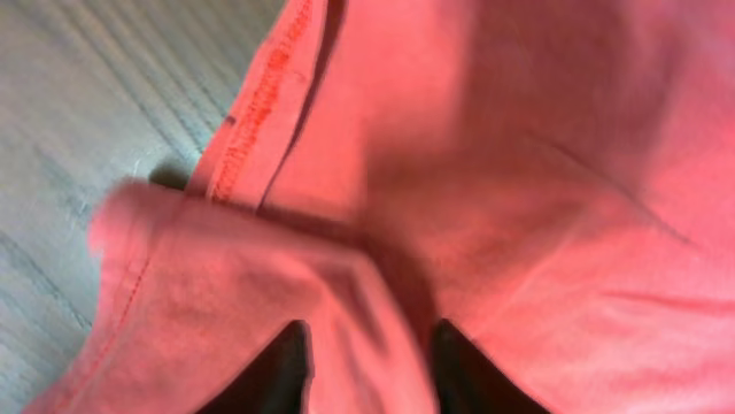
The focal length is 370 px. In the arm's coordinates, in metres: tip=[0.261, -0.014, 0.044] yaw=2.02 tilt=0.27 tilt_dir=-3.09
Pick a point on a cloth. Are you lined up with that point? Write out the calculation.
Cloth: pixel (486, 139)
Going straight down, the gripper lands at: (353, 263)
Gap right in the picture ≈ 0.051 m
Gap up in the picture ≈ 0.049 m
Picture right, in the arm's axes = (cos(yaw), sin(yaw)) = (cos(2.02), sin(2.02)) = (-0.434, 0.901)
Picture up, in the arm's axes = (-sin(yaw), cos(yaw)) = (-0.901, -0.434)
Move = gap right · picture right + gap up · picture up = 0.051 · (-0.434, 0.901) + 0.049 · (-0.901, -0.434) = (-0.066, 0.025) m
Target = tip + move = (0.261, -0.014) + (-0.066, 0.025) = (0.195, 0.011) m
Length of the move = √((-0.066)² + 0.025²) = 0.071 m
Lined up (within 0.02 m)? 0.071 ≥ 0.02, so no
